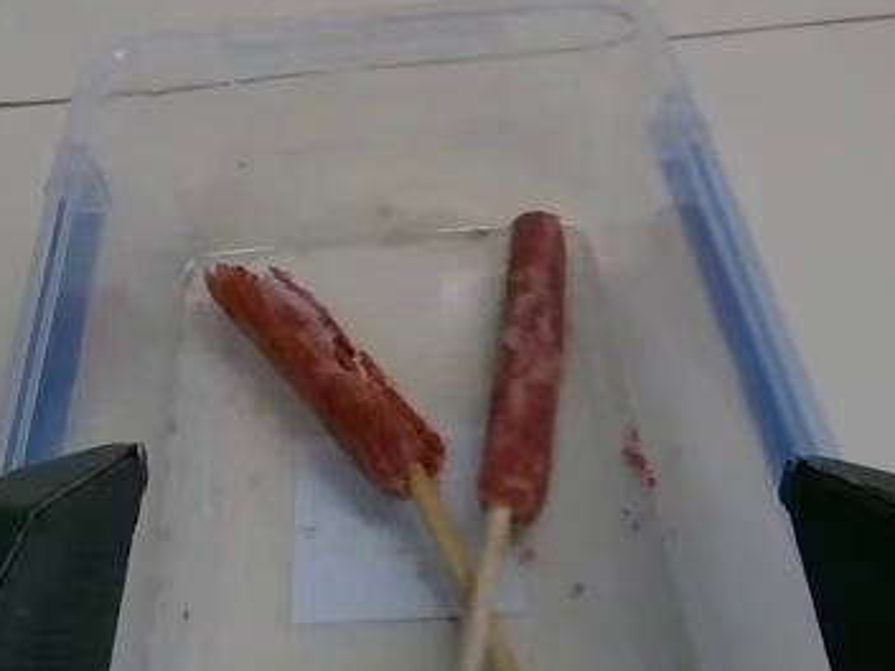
> Estimate where the sausage is relative to the camera in 3D, returning x, y, z in meters with axes x forward, y right, z down.
(0.240, -0.012, -0.009)
